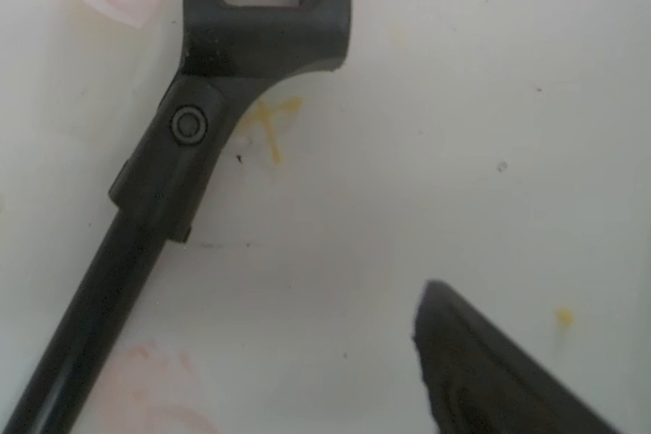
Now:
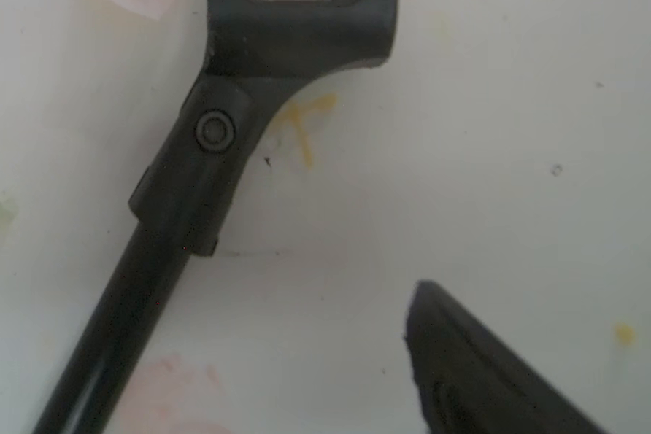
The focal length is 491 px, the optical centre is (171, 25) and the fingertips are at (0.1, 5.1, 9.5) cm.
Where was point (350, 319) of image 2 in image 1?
[321, 309]
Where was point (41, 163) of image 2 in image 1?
[27, 160]
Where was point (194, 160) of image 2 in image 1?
[170, 152]
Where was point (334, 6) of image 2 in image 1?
[296, 11]
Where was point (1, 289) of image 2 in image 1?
out of view
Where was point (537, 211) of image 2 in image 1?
[486, 205]
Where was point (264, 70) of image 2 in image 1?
[234, 70]
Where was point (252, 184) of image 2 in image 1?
[224, 178]
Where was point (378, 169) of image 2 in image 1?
[341, 166]
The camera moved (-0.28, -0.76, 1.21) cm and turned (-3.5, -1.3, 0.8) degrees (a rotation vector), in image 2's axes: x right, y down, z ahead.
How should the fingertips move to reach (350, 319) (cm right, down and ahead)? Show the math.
Same point in image 1: (321, 309)
Lens distortion: small
Without the rotation = (321, 309) rotated by (3.5, 1.3, -0.8) degrees = (332, 270)
Parallax in y = 270 - 319 = -49 px
Pixels from centre = 270 - 25 = 245 px
Depth = (focal length * move down - pixels from centre * move ahead) / parallax = (491 * (-0.76) - 245 * 1.21) / (-49) = (-373.16 - 296.45) / (-49) = -669.61 / (-49) = 13.7 cm
Right of the camera ≈ 5.0 cm
Down from the camera ≈ 7.6 cm
From the fingertips = (right, down, depth) - fingertips = (5.0, 7.6, 13.7) - (0.1, 5.1, 9.5) = (4.9, 2.5, 4.2) cm
Between the fingers? no
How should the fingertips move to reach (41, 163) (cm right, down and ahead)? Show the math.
Same point in image 1: (27, 160)
Lens distortion: small
Without the rotation = (27, 160) rotated by (3.5, 1.3, -0.8) degrees = (43, 129)
Parallax in y = 129 - 163 = -34 px
Pixels from centre = 129 - 25 = 104 px
Depth = (focal length * move down - pixels from centre * move ahead) / parallax = (491 * (-0.76) - 104 * 1.21) / (-34) = (-373.16 - 125.84) / (-34) = -499 / (-34) = 14.7 cm
Right of the camera ≈ -3.9 cm
Down from the camera ≈ 3.8 cm
From the fingertips = (right, down, depth) - fingertips = (-3.9, 3.8, 14.7) - (0.1, 5.1, 9.5) = (-4.0, -1.3, 5.2) cm
Between the fingers? no
